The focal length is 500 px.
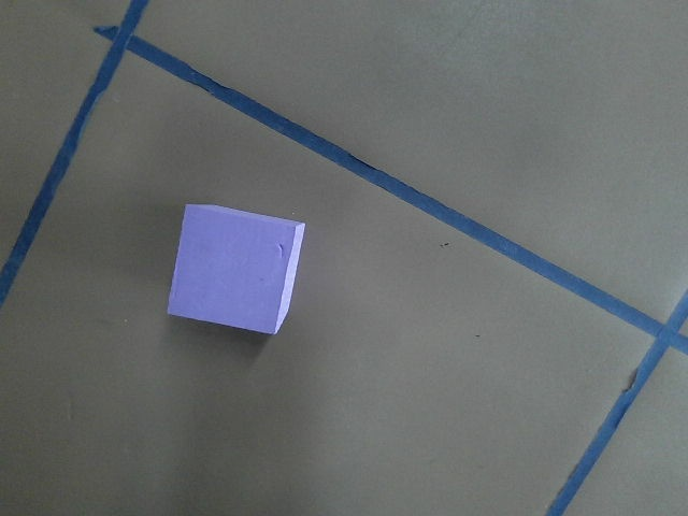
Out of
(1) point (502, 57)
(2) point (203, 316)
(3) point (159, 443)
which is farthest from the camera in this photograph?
(3) point (159, 443)

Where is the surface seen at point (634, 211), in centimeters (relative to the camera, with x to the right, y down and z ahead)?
(18.6, -2.9, 32.0)

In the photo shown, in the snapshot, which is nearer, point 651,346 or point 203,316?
point 203,316

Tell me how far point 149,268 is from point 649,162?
32.9 cm

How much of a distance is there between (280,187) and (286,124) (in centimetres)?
4.0

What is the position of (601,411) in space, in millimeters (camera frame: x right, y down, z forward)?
(172, 104, 333)

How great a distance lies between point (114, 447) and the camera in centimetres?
33.7

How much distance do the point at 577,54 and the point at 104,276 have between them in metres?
0.33

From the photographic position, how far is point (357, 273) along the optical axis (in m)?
0.33

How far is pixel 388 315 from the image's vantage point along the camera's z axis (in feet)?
1.07

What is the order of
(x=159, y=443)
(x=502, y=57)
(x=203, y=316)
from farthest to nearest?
(x=159, y=443) → (x=502, y=57) → (x=203, y=316)

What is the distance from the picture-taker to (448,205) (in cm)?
32.0

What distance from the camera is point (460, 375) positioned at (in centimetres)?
33.1

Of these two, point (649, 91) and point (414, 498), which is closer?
point (649, 91)

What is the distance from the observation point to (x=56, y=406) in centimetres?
33.4

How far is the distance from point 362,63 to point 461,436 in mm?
253

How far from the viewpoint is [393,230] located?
32.2 centimetres

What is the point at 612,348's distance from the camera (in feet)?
1.08

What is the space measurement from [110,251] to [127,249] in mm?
11

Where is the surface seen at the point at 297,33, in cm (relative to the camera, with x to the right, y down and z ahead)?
(-3.0, -13.9, 31.0)

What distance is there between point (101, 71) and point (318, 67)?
13.7 cm

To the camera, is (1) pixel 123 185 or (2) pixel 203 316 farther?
(1) pixel 123 185

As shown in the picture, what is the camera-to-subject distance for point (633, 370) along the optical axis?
33.0 cm
